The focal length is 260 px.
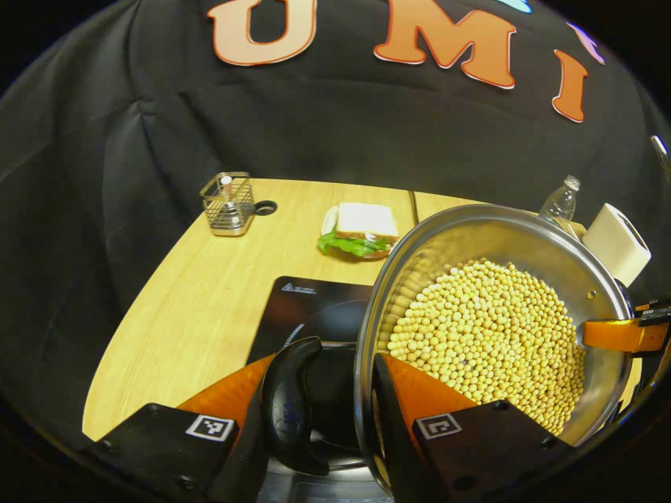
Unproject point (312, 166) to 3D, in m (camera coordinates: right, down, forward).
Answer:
(-0.062, -0.265, 0.639)

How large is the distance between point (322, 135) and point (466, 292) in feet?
1.787

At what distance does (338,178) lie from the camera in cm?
65.7

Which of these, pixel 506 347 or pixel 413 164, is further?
pixel 413 164

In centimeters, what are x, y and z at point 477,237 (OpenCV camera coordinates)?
(12.5, -1.3, 19.2)

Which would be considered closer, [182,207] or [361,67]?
[361,67]

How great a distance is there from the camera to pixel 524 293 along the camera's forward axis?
0.631 feet

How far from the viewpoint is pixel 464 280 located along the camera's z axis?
0.666 feet

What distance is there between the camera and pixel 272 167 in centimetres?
65.7

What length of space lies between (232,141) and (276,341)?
627 mm

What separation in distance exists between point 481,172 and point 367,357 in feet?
2.164

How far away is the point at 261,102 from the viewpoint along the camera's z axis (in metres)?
0.499

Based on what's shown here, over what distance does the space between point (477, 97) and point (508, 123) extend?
111 mm

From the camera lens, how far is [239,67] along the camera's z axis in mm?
414

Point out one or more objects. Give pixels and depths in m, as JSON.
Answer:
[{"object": "flat black induction cooktop", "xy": [309, 310], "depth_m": 0.290}]

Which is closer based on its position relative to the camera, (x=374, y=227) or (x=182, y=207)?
(x=374, y=227)

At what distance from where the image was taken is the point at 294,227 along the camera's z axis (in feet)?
1.587

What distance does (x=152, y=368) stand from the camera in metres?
0.234
